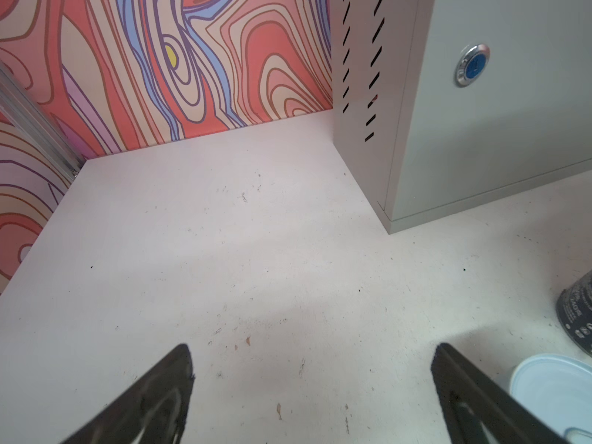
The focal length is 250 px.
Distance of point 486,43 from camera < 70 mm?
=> No.
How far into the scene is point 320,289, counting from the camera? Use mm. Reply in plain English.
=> Along the camera's viewing axis, point 320,289 is 274 mm out.
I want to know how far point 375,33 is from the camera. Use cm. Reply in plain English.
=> Measured from the camera, point 375,33 is 21.8 cm away.
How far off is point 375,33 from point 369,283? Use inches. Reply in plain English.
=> Point 375,33 lies at a distance from point 369,283 of about 9.0 in.
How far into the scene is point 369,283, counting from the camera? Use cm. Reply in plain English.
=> In this image, the depth of point 369,283 is roughly 26.8 cm.
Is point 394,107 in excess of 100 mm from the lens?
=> Yes.
